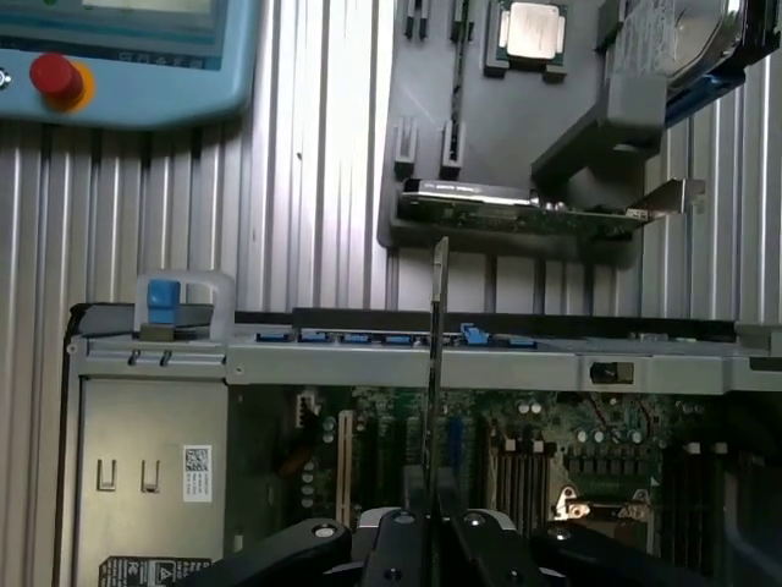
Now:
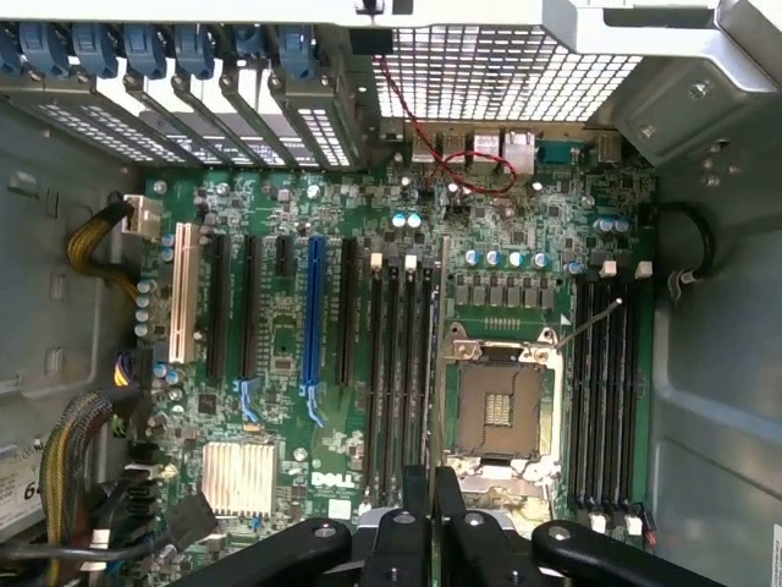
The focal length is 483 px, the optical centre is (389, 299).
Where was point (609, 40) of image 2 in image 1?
[753, 381]
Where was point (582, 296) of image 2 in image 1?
[667, 465]
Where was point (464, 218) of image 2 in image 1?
[572, 400]
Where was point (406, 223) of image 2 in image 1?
[529, 409]
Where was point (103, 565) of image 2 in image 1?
out of view
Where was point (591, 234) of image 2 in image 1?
[675, 412]
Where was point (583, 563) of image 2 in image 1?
on the gripper
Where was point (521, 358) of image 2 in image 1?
[620, 514]
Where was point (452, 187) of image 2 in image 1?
hidden
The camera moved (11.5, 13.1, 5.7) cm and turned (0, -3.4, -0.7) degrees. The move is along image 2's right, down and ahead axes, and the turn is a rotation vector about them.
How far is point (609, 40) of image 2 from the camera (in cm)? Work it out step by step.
In image 1: (753, 381)
Lens distortion: small
Corrected for the turn = (753, 381) rotated by (0, 3.4, 0.7) degrees = (799, 390)
Disparity in y = 390 - 40 = 350 px
Pixels from centre = 390 - 299 = 91 px
Depth = (focal length · move down - pixels from centre · move ahead) / disparity = (483 · 13.1 - 91 · 5.7) / 350 = (6327.3 - 518.7) / 350 = 5808.6 / 350 = 16.6 cm
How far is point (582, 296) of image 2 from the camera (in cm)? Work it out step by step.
In image 1: (667, 465)
Lens distortion: small
Corrected for the turn = (667, 465) rotated by (0, 3.4, 0.7) degrees = (704, 475)
Disparity in y = 475 - 296 = 179 px
Pixels from centre = 475 - 299 = 176 px
Depth = (focal length · move down - pixels from centre · move ahead) / disparity = (483 · 13.1 - 176 · 5.7) / 179 = (6327.3 - 1003.2) / 179 = 5324.1 / 179 = 29.7 cm
